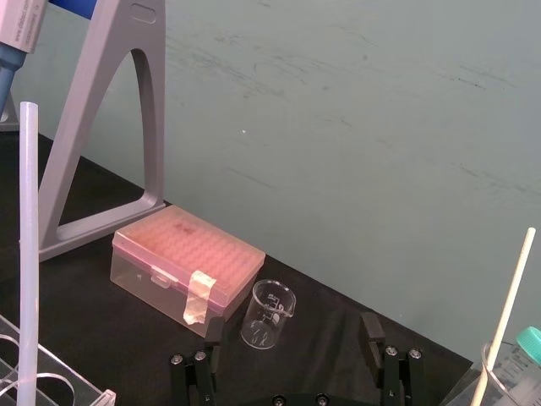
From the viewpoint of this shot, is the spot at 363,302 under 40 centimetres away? no
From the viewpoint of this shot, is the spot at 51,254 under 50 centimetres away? yes
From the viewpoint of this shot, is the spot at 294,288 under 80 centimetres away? yes
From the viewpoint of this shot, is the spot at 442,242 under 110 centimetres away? yes
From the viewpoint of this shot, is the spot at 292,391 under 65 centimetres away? yes
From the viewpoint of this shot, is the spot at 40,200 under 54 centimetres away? yes
